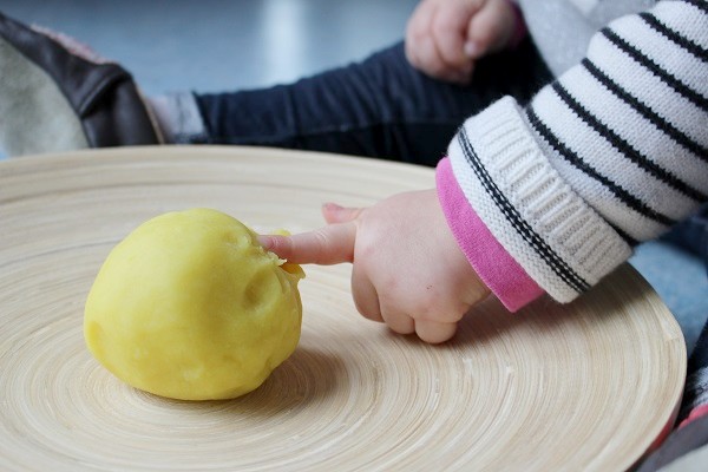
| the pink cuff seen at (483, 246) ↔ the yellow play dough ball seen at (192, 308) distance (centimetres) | 12 |
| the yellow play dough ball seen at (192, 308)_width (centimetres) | 7 |
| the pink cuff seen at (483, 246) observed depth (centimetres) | 56 |
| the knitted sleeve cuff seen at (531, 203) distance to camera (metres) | 0.55 |
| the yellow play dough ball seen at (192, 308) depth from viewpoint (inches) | 20 |
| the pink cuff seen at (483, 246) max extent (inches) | 2 |
